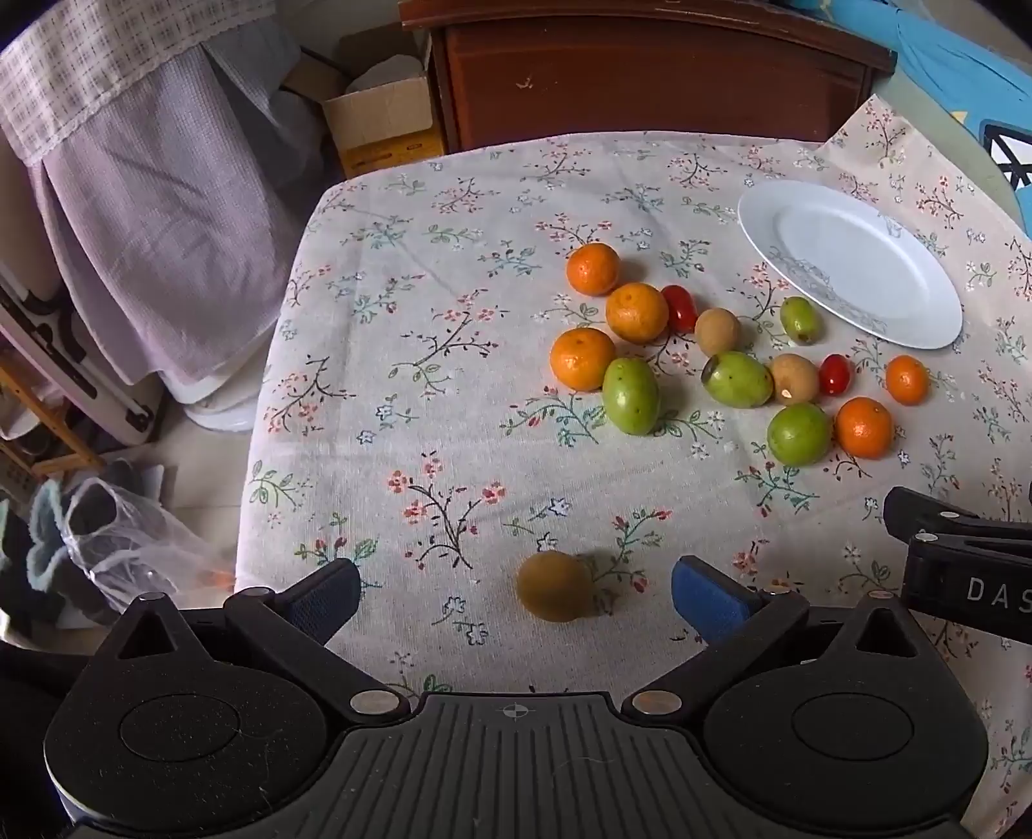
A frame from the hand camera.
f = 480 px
The estimated depth of the kiwi @ (555, 586) from the camera is 6.7 inches.
The estimated width of the kiwi @ (555, 586) is 1.2 inches.
